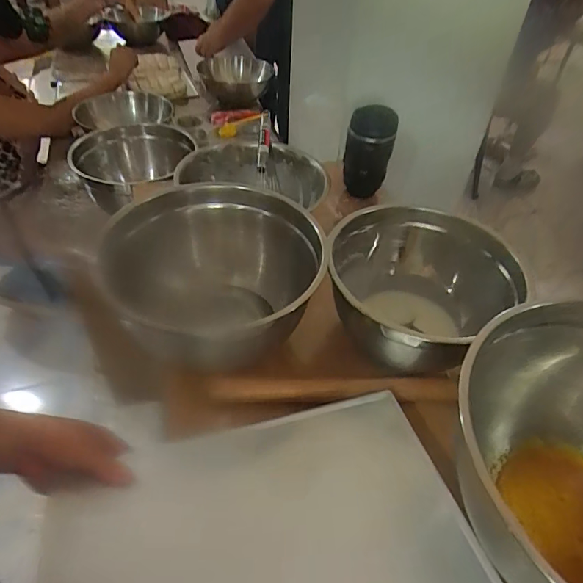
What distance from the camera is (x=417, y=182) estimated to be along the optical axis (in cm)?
108.1

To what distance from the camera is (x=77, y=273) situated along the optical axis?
159.9cm

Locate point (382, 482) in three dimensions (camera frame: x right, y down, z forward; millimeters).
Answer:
(93, 194, 464)

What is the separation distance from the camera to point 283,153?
825mm

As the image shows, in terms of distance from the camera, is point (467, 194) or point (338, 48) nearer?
point (338, 48)

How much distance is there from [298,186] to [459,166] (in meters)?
0.495

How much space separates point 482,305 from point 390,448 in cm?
21.7

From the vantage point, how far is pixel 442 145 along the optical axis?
969mm

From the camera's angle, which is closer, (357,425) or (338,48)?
(357,425)

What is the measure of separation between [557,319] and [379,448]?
0.743 ft

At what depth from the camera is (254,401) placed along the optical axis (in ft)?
1.751

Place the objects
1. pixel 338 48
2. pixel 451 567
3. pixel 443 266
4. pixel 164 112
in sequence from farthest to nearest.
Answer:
pixel 164 112
pixel 338 48
pixel 443 266
pixel 451 567

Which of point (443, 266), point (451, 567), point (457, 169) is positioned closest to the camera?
point (451, 567)

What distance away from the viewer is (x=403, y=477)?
465mm

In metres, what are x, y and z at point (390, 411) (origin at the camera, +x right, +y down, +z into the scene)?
(0.108, 0.131, 0.498)

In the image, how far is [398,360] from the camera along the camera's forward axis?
51.8cm

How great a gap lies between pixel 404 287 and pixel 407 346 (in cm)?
19.9

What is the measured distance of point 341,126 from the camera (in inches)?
43.72

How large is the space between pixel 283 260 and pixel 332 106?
0.507 m

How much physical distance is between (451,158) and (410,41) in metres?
0.370

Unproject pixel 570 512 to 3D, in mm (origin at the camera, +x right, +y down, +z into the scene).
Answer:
(290, 230, 475)

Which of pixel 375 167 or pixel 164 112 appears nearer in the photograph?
pixel 375 167

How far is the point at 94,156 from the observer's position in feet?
3.325
